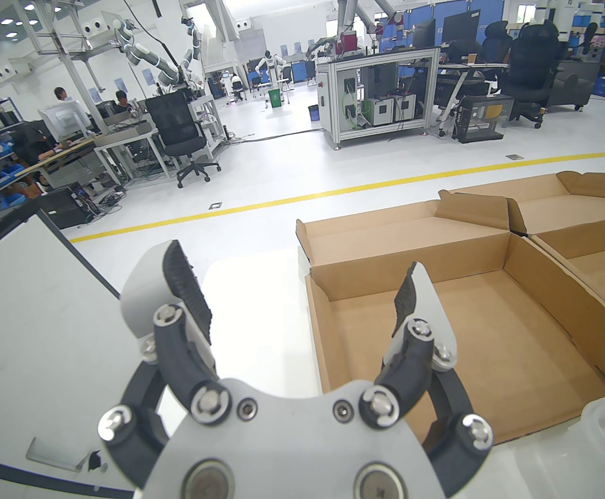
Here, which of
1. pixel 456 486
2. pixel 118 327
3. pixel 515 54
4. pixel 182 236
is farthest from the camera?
pixel 515 54

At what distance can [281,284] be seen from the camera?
43.2 centimetres

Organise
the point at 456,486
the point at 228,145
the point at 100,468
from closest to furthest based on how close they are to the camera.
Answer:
the point at 456,486 < the point at 100,468 < the point at 228,145

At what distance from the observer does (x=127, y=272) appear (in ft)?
5.695

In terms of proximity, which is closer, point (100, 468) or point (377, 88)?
point (100, 468)

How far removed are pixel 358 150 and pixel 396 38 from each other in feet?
4.754

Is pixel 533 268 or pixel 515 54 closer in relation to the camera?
pixel 533 268

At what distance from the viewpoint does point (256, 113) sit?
5.084 meters

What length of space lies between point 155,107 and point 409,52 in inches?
116.60

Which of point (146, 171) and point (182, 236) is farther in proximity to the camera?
point (146, 171)

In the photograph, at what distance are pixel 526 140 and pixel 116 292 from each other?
3.741 metres

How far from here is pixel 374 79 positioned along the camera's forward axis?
2672 millimetres

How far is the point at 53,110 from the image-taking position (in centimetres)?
264.0

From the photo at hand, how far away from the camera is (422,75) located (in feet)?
8.671

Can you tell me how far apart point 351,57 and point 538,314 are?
3084 millimetres

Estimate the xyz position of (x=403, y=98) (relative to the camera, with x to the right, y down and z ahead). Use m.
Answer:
(1.300, -1.817, 2.584)

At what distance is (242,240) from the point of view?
177.5 centimetres

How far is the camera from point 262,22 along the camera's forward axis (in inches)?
188.21

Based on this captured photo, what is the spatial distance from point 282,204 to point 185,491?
2.089 metres

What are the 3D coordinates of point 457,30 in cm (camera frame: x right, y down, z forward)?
(172.4, -233.4, 212.9)

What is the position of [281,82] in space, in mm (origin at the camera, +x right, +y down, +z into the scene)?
(-321, -4341, 5621)

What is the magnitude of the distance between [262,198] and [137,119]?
2.447 meters

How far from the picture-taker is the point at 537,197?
0.485 metres
